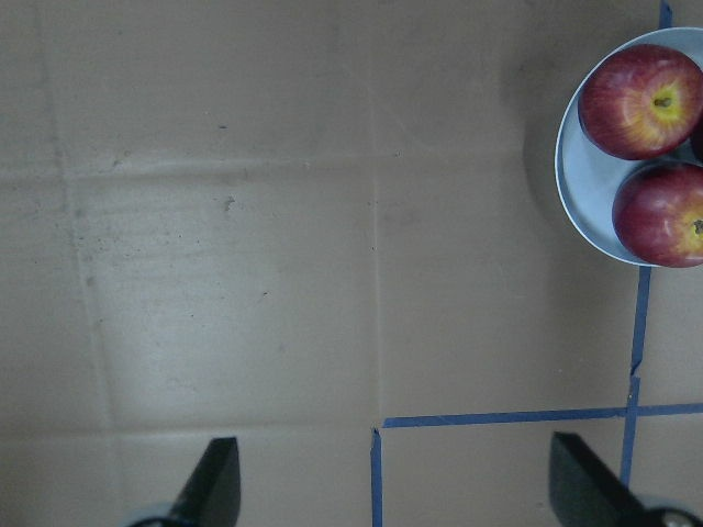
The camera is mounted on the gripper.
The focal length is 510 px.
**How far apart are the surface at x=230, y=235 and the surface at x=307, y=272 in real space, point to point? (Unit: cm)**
around 7.0 centimetres

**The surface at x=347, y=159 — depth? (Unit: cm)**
around 40.8 centimetres

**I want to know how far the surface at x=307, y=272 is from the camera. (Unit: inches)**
around 16.9 inches

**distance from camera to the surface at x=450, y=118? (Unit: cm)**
around 40.1 centimetres

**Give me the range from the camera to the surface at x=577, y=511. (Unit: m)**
around 0.127 metres

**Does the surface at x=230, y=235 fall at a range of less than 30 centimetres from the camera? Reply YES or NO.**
NO

